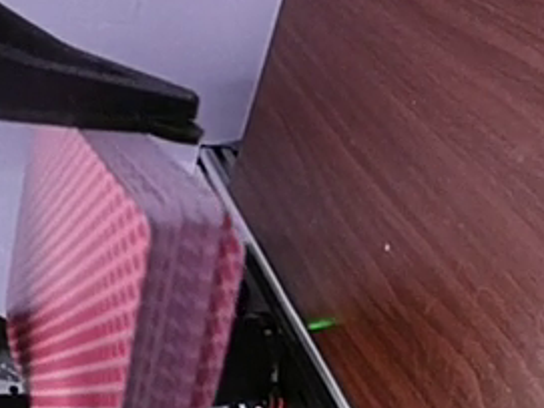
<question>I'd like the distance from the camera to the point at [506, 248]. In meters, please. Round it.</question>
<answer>0.30 m</answer>
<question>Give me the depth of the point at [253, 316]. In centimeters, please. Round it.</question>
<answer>49 cm</answer>
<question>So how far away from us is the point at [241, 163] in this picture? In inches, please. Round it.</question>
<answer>22 in</answer>
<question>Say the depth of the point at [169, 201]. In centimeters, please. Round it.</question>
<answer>9 cm</answer>
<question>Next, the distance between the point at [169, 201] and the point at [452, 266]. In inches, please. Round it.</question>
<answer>11 in</answer>
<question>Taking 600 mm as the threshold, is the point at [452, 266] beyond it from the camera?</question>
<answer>No</answer>
